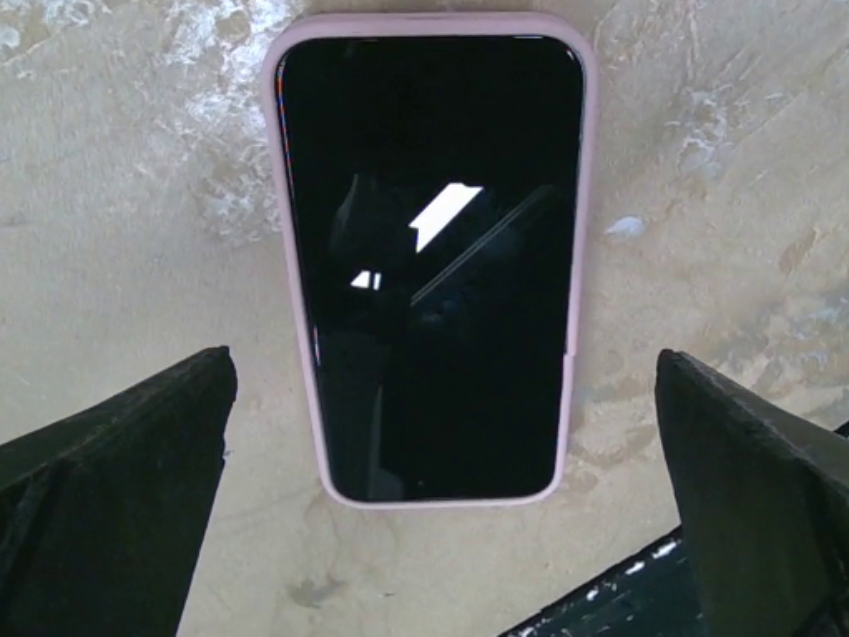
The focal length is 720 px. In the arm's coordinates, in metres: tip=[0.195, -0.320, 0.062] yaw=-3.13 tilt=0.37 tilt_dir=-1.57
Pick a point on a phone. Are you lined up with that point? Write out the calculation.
Phone: pixel (429, 261)
Going straight down, the gripper lands at: (450, 261)
Offset right in the image ≈ -0.005 m
Offset up in the image ≈ 0.000 m
Image right, in the arm's axes = (cos(yaw), sin(yaw)) = (cos(-3.13), sin(-3.13)) = (-1.000, -0.012)
Image up, in the arm's axes = (-sin(yaw), cos(yaw)) = (0.012, -1.000)
Move = offset right × image right + offset up × image up = -0.005 × (-1.000, -0.012) + 0.000 × (0.012, -1.000) = (0.005, 0.000) m
New position = tip + move = (0.195, -0.320) + (0.005, 0.000) = (0.200, -0.320) m
Length of the move = √(0.005² + 0.000²) = 0.005 m
Lined up (within 0.02 m)? 0.005 < 0.02, so yes
